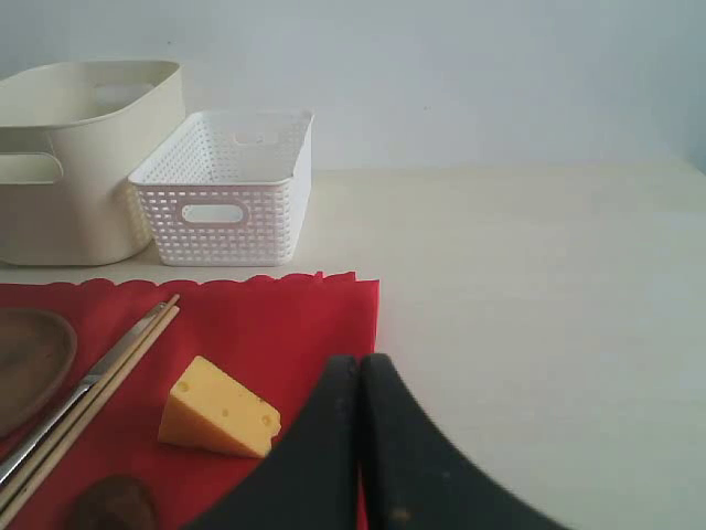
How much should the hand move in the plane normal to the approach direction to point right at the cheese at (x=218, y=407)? left 3 inches / down 5 inches
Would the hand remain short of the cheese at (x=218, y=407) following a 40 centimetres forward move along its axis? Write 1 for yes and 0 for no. 0
